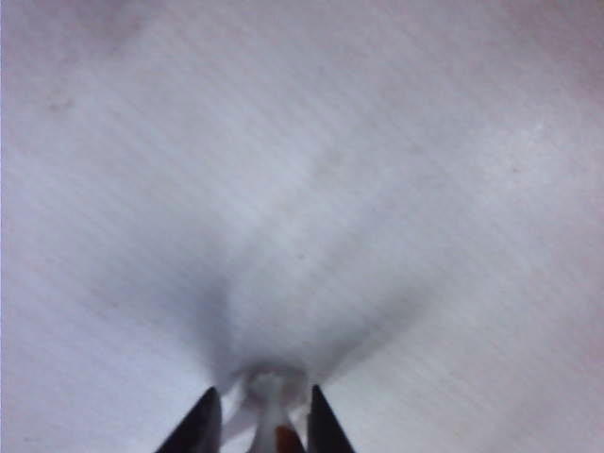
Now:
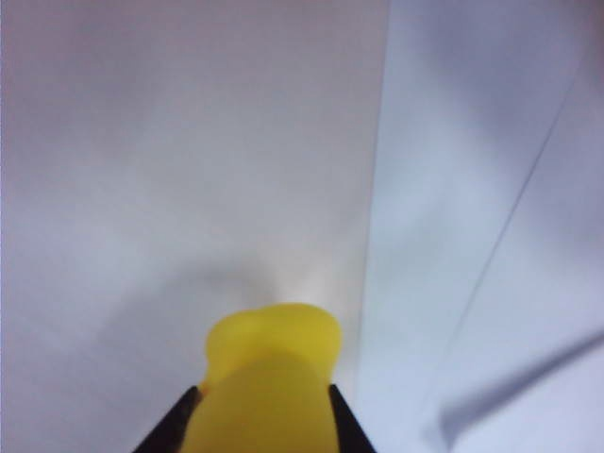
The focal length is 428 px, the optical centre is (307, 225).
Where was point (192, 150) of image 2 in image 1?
[494, 305]
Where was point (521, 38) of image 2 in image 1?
out of view
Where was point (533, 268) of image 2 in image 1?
out of view
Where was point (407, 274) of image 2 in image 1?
out of view
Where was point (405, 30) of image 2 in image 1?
out of view
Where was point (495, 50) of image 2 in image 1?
out of view
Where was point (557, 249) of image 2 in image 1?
out of view
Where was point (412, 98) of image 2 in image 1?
out of view
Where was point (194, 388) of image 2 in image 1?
on the gripper
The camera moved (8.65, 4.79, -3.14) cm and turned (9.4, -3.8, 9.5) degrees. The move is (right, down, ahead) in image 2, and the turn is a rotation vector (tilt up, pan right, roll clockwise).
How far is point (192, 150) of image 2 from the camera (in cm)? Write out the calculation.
In image 1: (494, 305)
Lens distortion: small
Corrected for the turn = (494, 305) rotated by (-9.4, 3.8, -9.5) degrees = (555, 347)
Disparity in x = 555 - 192 = 363 px
Pixels from centre = 555 - 307 = 248 px
Depth = (focal length * move right - pixels from centre * move ahead) / disparity = (428 * 8.65 - 248 * (-3.14)) / 363 = (3702.2 - (-778.72)) / 363 = 4480.92 / 363 = 12.3 cm
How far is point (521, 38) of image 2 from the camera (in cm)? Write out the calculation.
In image 1: out of view, so can't triangulate
Depth ≈ 11.9 cm
